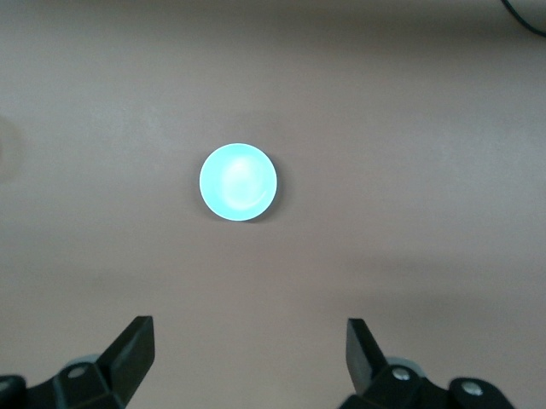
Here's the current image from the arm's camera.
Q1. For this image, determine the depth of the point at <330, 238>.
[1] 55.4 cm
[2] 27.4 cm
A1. 1

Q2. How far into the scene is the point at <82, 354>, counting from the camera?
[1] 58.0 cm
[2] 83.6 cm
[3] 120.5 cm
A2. 1

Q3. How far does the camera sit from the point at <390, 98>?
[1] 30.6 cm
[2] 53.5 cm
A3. 2

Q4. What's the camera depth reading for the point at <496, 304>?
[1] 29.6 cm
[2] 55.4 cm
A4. 2

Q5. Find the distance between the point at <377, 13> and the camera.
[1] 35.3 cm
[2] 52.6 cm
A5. 2

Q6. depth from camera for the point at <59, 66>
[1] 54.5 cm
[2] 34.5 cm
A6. 1

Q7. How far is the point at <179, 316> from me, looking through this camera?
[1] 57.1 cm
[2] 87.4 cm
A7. 1

